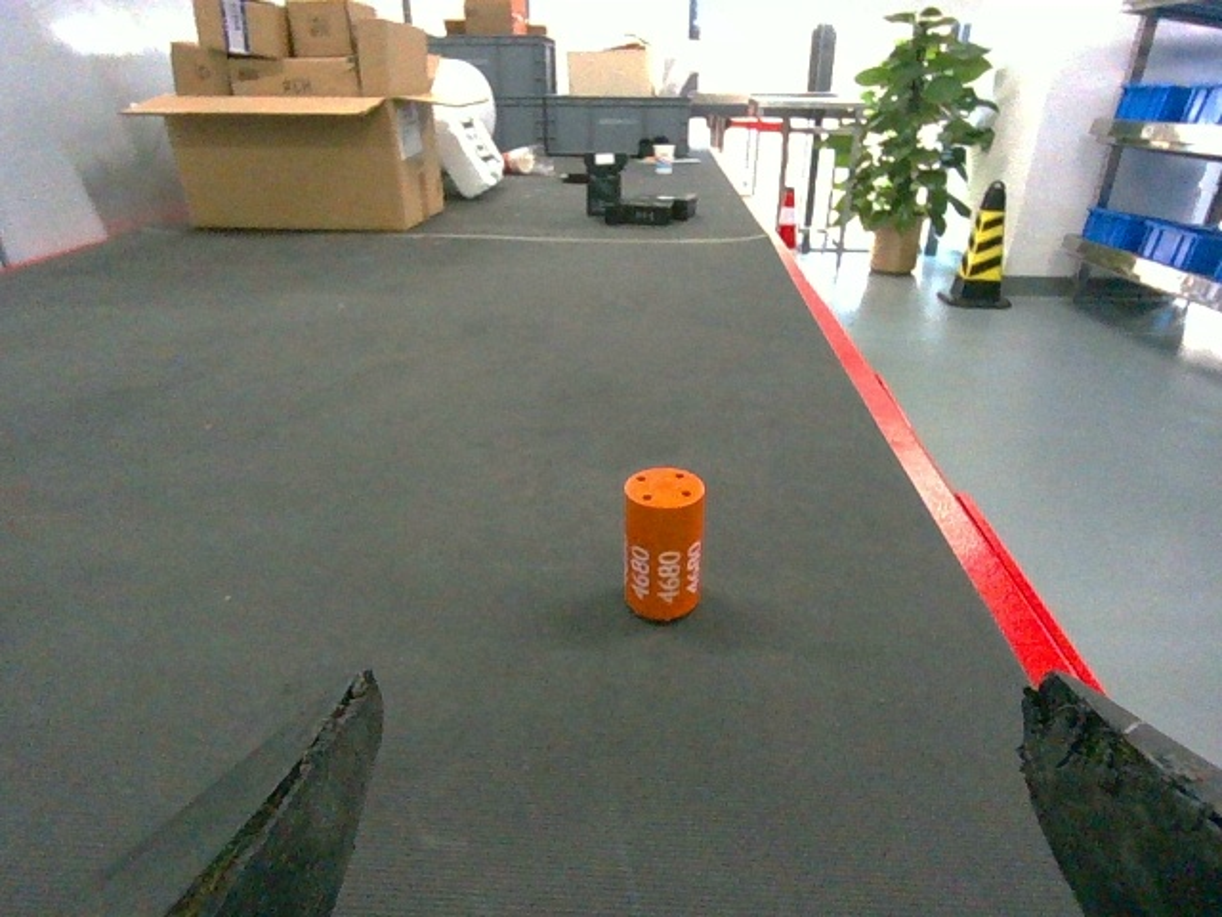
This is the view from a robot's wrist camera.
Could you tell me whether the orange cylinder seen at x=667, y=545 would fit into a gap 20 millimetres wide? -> no
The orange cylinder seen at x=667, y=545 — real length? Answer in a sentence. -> I'd put the orange cylinder seen at x=667, y=545 at 88 millimetres.
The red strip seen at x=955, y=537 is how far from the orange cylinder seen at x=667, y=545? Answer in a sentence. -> I'd say 235 millimetres.
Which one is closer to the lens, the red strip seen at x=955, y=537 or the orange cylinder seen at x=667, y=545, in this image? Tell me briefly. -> Closer: the orange cylinder
